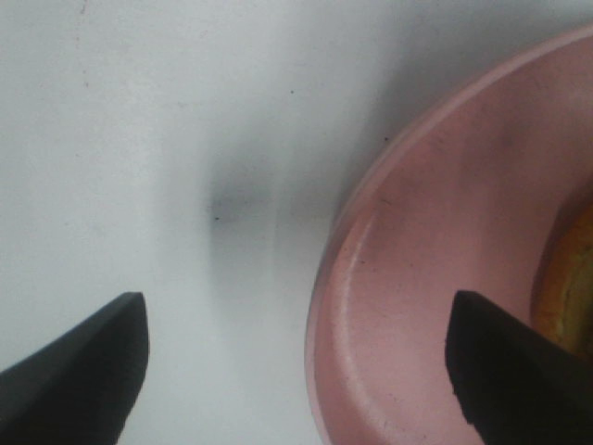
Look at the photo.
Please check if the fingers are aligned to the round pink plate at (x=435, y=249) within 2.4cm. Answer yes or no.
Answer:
no
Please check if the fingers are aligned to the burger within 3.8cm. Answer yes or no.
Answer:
no
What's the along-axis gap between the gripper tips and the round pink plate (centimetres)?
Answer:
4.8cm
